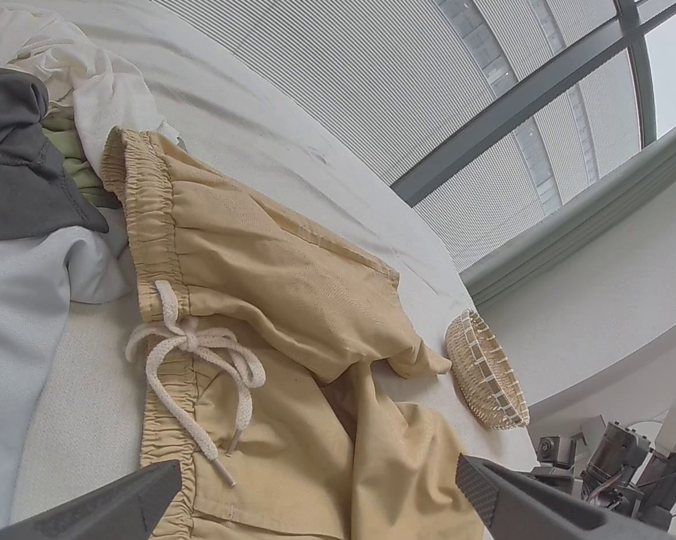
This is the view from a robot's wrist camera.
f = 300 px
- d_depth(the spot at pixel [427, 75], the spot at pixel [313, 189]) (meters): 0.616
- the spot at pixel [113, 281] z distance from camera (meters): 0.162
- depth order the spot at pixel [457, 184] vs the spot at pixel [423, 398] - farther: spot at pixel [457, 184]
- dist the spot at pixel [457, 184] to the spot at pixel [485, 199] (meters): 0.217
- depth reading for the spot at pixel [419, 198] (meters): 1.446
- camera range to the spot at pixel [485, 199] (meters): 1.522
